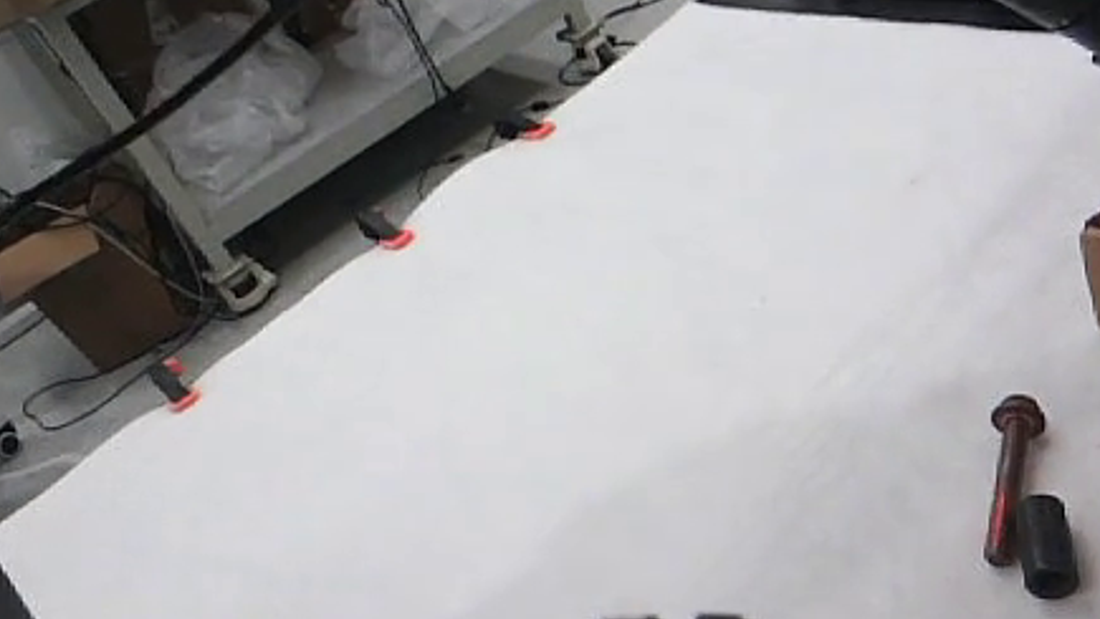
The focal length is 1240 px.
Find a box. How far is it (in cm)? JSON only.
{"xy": [82, 281], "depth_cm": 217.6}
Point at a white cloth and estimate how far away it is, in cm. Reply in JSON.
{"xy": [689, 354], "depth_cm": 59.4}
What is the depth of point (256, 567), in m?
0.592
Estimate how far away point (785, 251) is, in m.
0.631
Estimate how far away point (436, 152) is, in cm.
260.0
